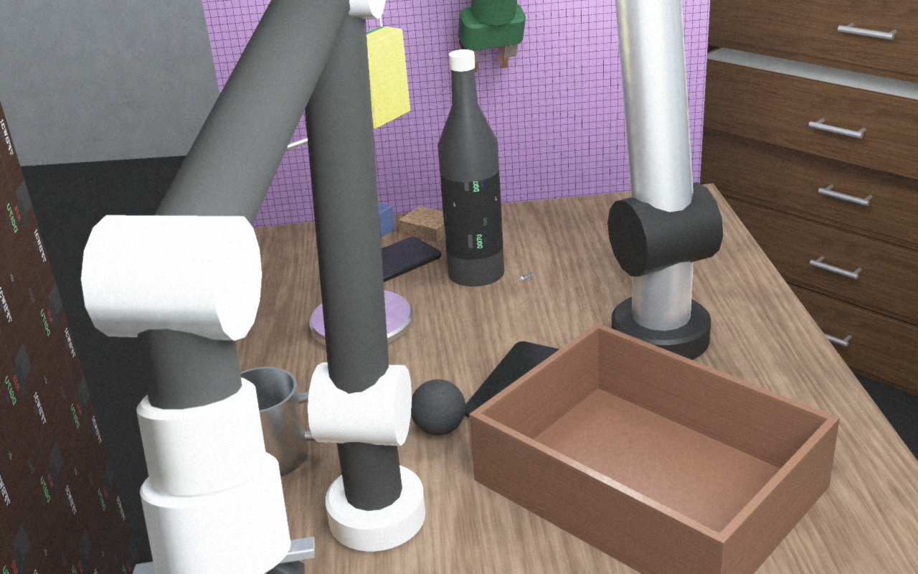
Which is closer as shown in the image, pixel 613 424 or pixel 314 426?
pixel 314 426

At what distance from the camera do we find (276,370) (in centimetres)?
104.9

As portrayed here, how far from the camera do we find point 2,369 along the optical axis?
1338mm

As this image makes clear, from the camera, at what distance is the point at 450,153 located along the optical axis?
4.099 ft

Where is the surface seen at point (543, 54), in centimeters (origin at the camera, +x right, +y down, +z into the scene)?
(12.8, -35.3, 154.5)

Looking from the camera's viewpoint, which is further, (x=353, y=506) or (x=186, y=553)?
(x=353, y=506)

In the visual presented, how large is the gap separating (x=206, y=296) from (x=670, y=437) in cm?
62.7

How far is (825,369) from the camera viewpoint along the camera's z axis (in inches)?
44.29

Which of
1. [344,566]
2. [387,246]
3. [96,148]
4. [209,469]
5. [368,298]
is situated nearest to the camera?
[209,469]

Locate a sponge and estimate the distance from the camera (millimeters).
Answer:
(387, 75), 1150 millimeters

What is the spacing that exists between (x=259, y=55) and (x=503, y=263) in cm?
72.7

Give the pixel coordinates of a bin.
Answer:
(655, 451)

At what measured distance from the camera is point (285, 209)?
163.7cm

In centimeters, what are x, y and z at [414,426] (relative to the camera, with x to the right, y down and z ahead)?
(-4.7, 14.9, 108.6)

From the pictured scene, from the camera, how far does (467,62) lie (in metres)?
1.211

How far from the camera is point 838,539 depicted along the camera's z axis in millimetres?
904

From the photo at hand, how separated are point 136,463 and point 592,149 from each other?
1149 mm

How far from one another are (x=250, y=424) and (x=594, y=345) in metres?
0.565

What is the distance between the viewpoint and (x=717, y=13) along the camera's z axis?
2071 millimetres
